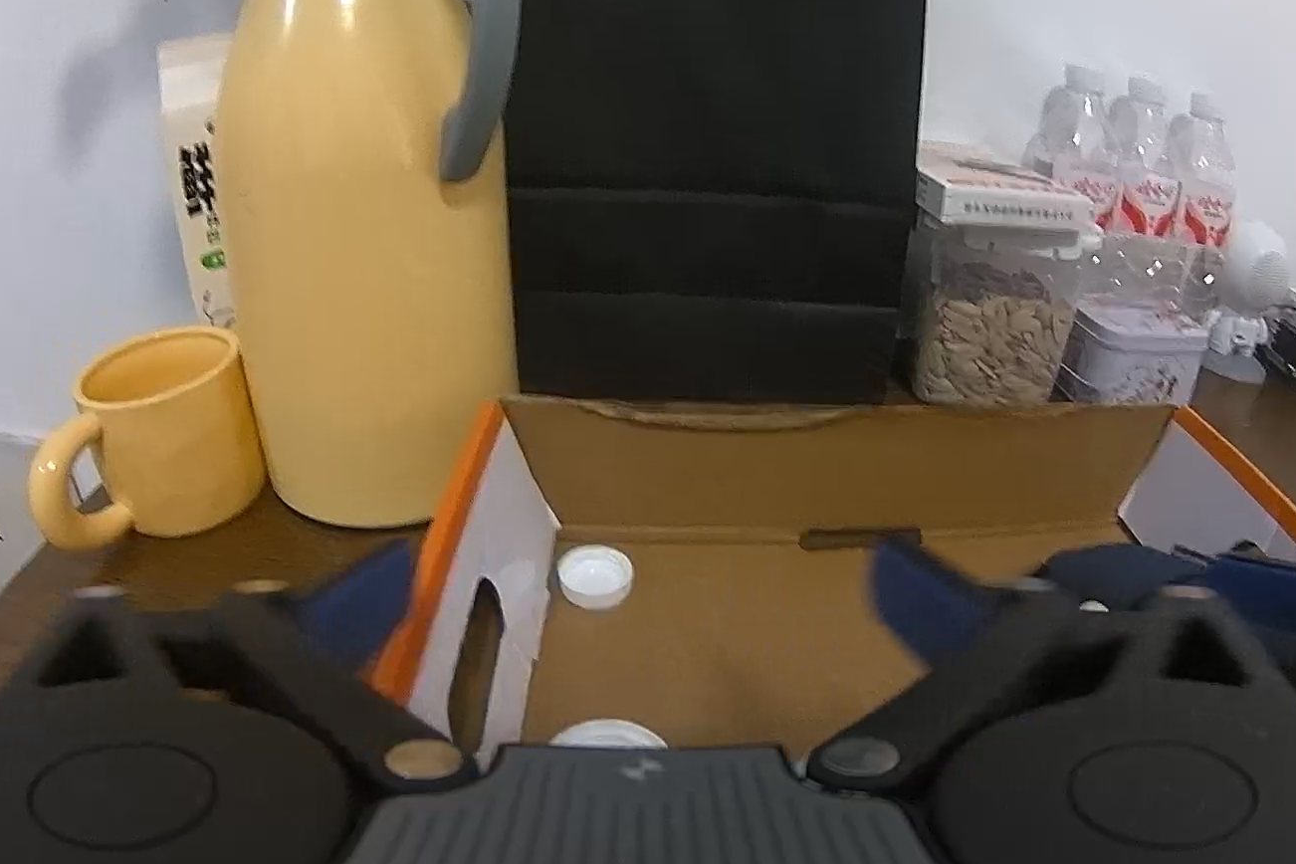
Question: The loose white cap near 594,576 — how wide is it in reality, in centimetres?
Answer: 3.1 cm.

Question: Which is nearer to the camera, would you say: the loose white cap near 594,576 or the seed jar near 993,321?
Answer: The loose white cap.

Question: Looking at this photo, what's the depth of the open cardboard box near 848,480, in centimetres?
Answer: 31.2 cm.

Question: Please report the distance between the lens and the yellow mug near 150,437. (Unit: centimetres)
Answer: 28.5 cm.

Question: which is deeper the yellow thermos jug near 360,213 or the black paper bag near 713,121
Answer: The black paper bag.

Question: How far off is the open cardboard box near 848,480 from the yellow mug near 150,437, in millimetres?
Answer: 316 mm.

